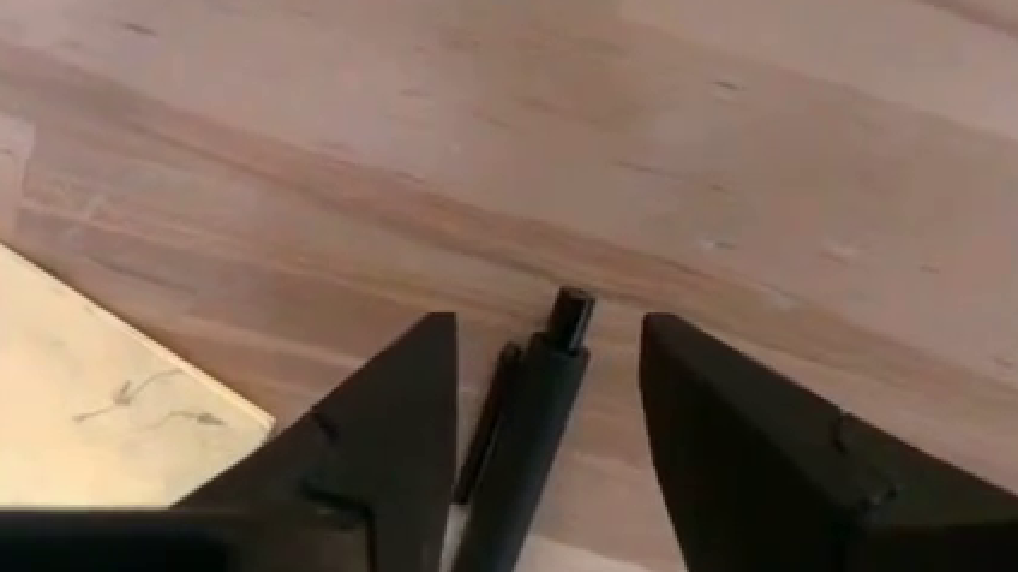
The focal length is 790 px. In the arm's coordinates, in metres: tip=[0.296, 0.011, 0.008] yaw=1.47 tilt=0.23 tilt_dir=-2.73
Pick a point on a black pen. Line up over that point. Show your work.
Black pen: pixel (510, 448)
Where the gripper would land: (566, 307)
Gap right in the image: about -0.009 m
Gap up in the image: about -0.023 m
Image right, in the arm's axes = (cos(yaw), sin(yaw)) = (cos(1.47), sin(1.47)) = (0.101, 0.995)
Image up, in the arm's axes = (-sin(yaw), cos(yaw)) = (-0.995, 0.101)
Move = gap right * image right + gap up * image up = -0.009 * (0.101, 0.995) + (-0.023) * (-0.995, 0.101) = (0.022, -0.011) m
Goal = tip + move = (0.296, 0.011) + (0.022, -0.011) = (0.318, 0.000) m
Length of the move = sqrt(0.022^2 + (-0.011)^2) = 0.025 m
Lined up before the move (within 0.02 m)? 0.025 >= 0.02, so no
